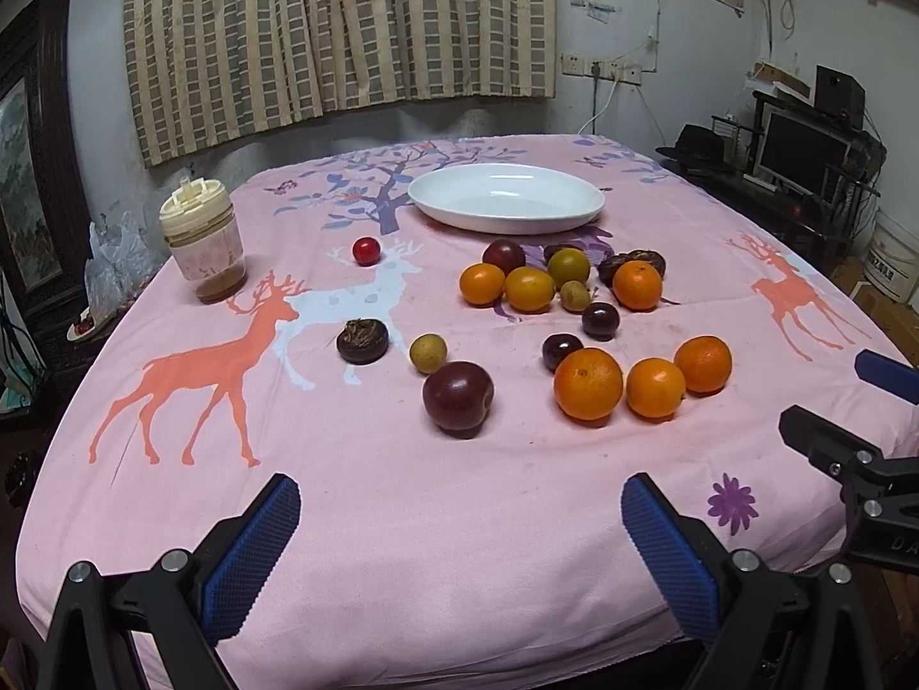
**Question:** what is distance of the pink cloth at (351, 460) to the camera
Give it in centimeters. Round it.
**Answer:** It's roughly 22 centimeters from the lens.

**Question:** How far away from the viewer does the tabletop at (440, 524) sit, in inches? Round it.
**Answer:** About 7 inches.

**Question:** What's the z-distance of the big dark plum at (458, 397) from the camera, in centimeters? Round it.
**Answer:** Around 21 centimeters.

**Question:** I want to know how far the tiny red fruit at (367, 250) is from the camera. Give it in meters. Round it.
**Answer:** 0.38 meters.

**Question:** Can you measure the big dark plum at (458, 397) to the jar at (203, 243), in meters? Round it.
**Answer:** Somewhere around 0.31 meters.

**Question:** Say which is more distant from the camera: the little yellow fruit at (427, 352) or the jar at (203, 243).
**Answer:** I'd go with the jar.

